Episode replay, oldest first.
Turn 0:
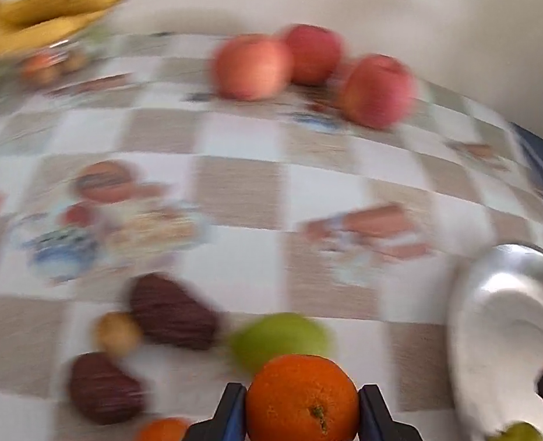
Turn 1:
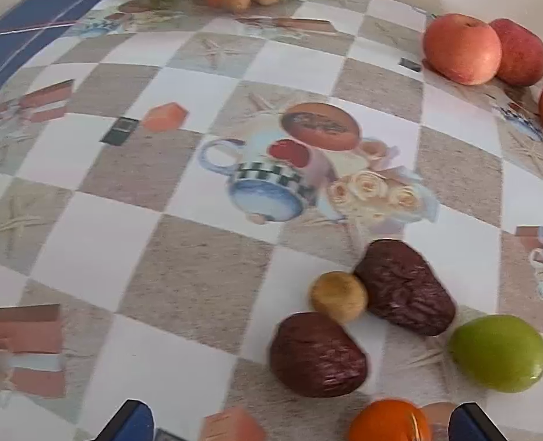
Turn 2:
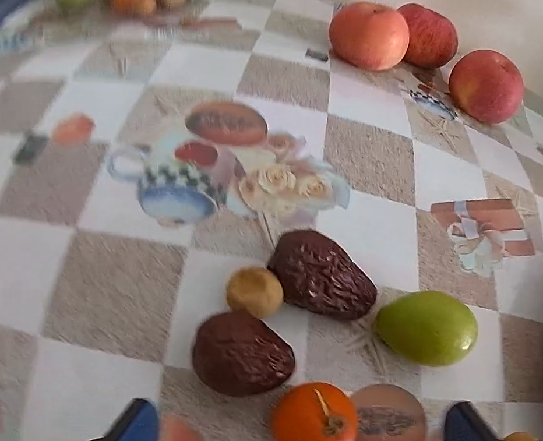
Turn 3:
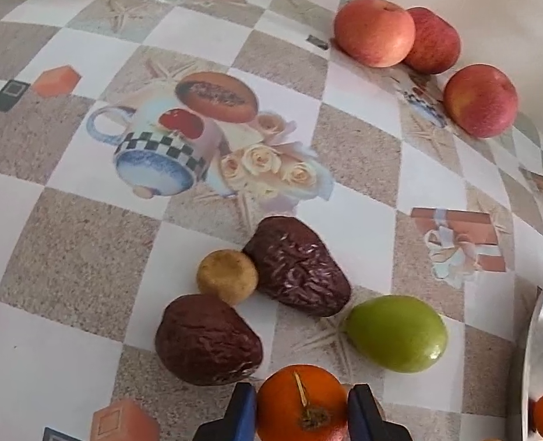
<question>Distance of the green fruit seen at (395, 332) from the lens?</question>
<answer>Close to 152 millimetres.</answer>
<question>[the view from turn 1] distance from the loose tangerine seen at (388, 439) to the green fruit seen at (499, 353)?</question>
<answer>approx 68 millimetres</answer>
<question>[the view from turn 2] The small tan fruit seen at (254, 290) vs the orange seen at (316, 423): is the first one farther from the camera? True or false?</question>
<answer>true</answer>
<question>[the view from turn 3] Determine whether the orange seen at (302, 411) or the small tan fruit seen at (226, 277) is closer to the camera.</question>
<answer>I'd say the orange.</answer>
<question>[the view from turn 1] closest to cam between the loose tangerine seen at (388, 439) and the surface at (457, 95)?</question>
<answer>The loose tangerine seen at (388, 439) is nearer the lens.</answer>
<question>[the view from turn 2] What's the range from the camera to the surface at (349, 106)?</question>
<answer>Looks like 261 millimetres.</answer>
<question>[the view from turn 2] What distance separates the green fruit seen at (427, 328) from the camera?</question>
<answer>I'd estimate 150 millimetres.</answer>
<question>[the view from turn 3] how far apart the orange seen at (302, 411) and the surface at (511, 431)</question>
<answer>~183 millimetres</answer>
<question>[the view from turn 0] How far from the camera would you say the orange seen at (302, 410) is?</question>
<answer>About 92 millimetres.</answer>
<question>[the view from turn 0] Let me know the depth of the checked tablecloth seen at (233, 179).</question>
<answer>The checked tablecloth seen at (233, 179) sits about 264 millimetres away.</answer>
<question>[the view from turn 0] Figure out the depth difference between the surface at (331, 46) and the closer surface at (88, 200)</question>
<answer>Something like 114 millimetres.</answer>
